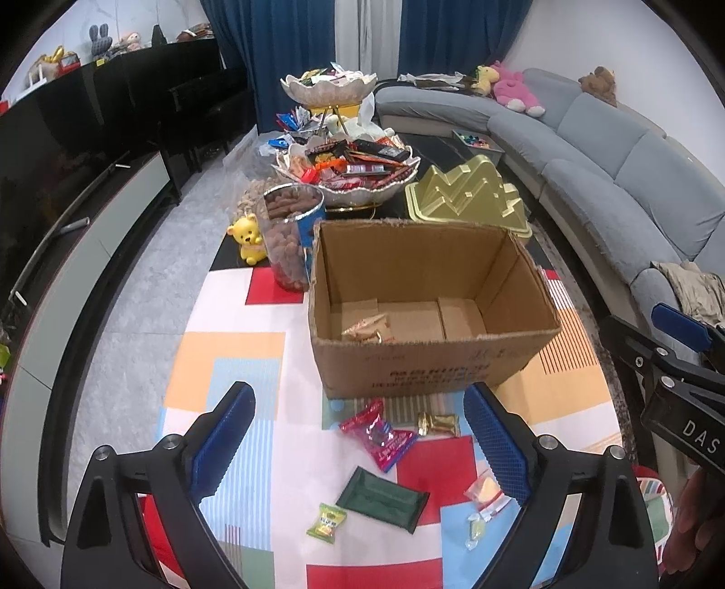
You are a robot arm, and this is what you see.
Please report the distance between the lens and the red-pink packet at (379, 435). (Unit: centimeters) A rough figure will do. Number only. 28
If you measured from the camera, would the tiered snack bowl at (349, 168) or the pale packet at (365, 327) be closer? pale packet
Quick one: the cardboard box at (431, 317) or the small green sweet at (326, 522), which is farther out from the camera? cardboard box
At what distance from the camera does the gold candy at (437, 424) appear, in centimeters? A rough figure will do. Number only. 30
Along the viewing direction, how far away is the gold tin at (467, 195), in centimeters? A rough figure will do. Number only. 36
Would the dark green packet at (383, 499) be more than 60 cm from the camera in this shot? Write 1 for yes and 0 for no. 0
